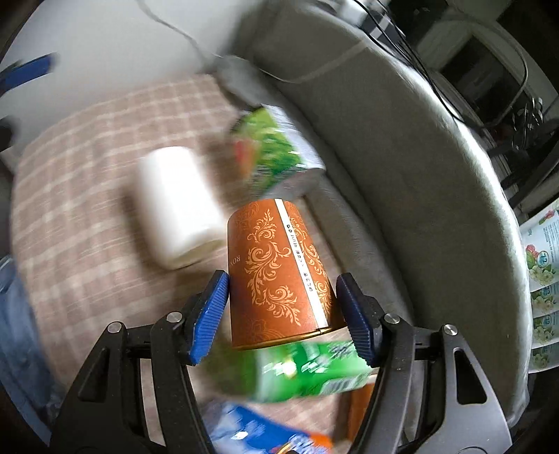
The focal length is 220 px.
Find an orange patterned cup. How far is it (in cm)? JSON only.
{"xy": [282, 298], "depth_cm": 9.0}
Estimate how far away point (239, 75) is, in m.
0.302
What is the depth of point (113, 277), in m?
0.166
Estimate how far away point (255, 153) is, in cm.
20.8
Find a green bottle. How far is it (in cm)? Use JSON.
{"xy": [297, 369], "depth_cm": 14.3}
